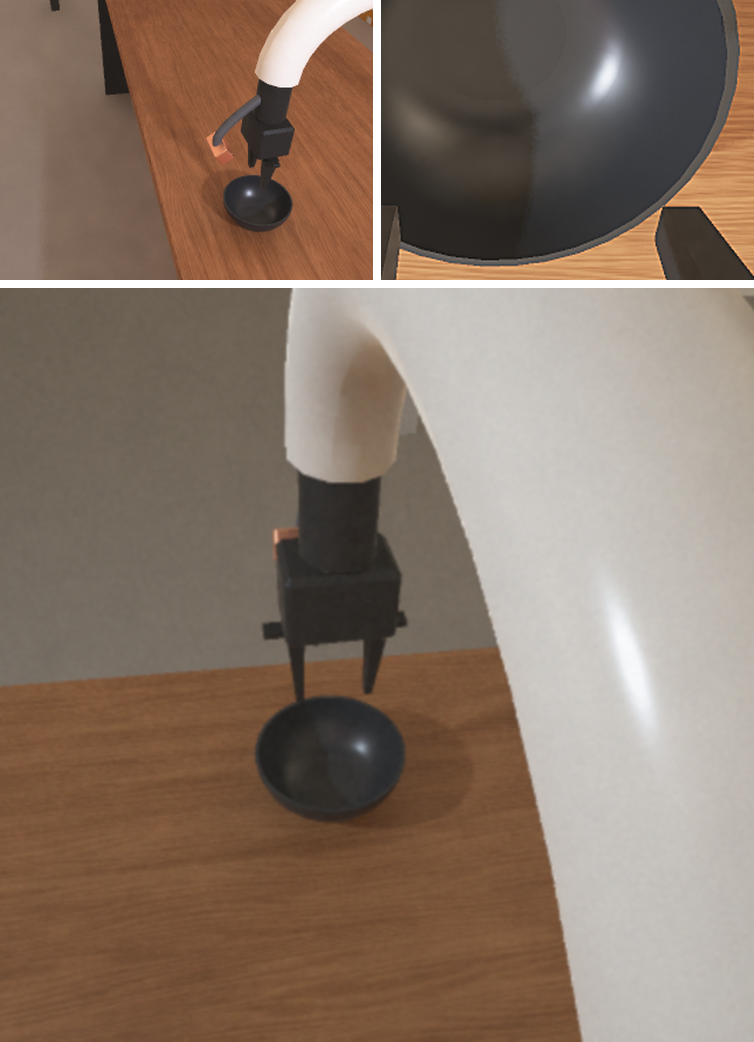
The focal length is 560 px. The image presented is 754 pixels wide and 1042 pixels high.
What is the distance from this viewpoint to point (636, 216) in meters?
0.178

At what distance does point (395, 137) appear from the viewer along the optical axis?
7.28 inches

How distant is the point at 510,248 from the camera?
7.28 inches

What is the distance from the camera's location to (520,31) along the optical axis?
18.4 cm

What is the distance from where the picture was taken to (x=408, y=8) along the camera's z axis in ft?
0.565
